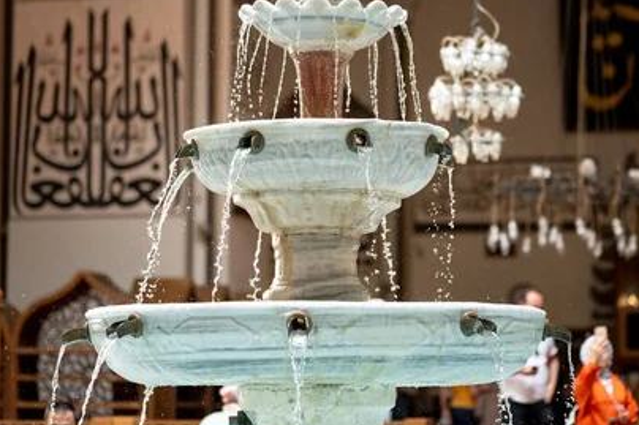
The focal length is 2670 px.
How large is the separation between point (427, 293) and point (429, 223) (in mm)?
510

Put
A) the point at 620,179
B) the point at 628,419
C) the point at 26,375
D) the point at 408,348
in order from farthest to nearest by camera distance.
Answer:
the point at 620,179 > the point at 26,375 > the point at 628,419 > the point at 408,348

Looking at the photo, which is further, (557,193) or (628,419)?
(557,193)

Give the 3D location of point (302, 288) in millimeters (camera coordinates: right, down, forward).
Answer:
(-34, 156, 5481)

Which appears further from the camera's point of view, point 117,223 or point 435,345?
point 117,223

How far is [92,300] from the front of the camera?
46.7ft

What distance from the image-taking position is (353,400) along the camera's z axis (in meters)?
5.27

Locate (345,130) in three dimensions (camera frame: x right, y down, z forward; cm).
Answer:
(5, -16, 520)

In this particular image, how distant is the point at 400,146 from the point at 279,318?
2.28 ft

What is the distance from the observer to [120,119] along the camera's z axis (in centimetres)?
1461

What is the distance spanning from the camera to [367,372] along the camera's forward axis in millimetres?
4981

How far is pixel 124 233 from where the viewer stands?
14.5m

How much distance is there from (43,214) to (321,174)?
9.51 metres

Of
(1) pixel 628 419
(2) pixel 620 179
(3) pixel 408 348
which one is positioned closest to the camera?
(3) pixel 408 348

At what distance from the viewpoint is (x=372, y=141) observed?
529 centimetres

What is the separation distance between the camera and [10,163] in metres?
14.8

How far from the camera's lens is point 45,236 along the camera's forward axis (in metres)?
14.7

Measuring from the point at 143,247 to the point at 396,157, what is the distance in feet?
30.1

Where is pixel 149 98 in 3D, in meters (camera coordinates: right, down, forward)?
(-0.92, -0.62, 14.47)

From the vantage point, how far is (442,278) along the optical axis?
1979cm

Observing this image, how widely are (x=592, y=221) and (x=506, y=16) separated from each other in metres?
1.73

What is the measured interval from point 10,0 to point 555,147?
19.4 ft

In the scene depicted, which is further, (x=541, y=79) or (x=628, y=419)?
(x=541, y=79)
